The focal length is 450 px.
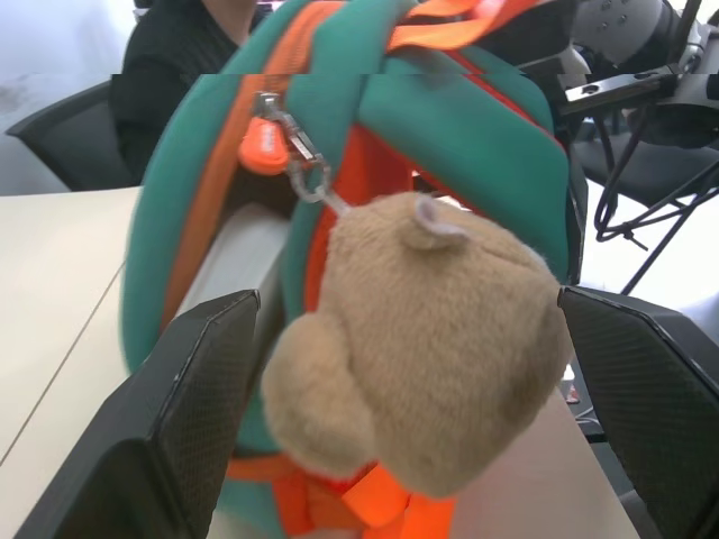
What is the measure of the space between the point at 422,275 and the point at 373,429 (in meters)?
0.036

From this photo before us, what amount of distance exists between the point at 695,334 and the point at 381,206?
66 mm

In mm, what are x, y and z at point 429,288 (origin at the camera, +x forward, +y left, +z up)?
(96, -15, -4)

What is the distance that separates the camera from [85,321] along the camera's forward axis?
1.429ft

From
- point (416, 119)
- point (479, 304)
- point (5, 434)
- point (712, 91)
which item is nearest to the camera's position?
point (479, 304)

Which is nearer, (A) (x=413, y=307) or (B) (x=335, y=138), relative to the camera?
(A) (x=413, y=307)

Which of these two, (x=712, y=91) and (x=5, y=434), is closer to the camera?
(x=712, y=91)

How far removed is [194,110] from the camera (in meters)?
0.144

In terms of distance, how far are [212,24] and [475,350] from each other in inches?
35.83

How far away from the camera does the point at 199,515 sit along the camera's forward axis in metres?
0.067

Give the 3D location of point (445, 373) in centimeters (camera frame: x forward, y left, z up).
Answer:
(9.4, -1.8, -2.2)

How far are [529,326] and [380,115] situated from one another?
7.5 centimetres

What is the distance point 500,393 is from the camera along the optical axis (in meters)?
0.095

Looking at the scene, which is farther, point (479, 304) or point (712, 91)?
point (712, 91)

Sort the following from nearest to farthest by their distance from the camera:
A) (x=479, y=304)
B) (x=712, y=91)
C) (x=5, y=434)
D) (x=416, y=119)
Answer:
(x=479, y=304), (x=416, y=119), (x=712, y=91), (x=5, y=434)

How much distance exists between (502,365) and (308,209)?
7.3 cm

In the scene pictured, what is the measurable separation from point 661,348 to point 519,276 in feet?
0.106

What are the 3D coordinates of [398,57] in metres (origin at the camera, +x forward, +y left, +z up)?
(0.136, -0.012, 0.066)

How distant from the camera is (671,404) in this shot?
66 millimetres

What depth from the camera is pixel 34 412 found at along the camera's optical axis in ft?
1.163

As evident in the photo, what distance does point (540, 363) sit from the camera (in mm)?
97

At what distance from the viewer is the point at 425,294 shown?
0.096 m

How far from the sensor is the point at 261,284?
14.7 cm
